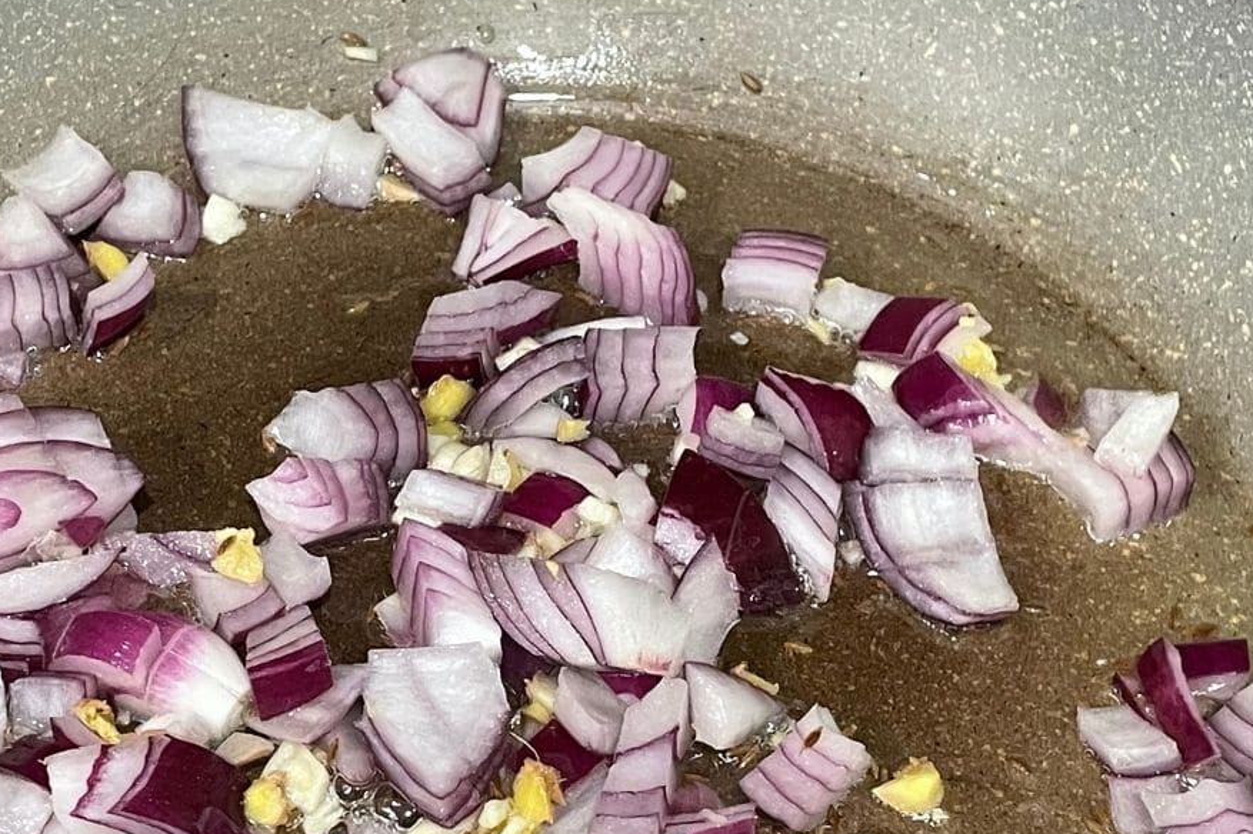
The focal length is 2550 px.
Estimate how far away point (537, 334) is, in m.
0.39
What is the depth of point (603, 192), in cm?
40.5
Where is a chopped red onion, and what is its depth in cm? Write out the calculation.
Location: (582, 614)
Opposite edges: (473, 573), (685, 643)
Apparent size = sqrt((685 - 473)^2 + (643 - 573)^2) = 223 px
Real size: about 3.1 cm
Depth = focal length * real size / apparent size = 2550 * 3.1 / 223 = 35.4 cm
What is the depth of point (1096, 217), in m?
0.41
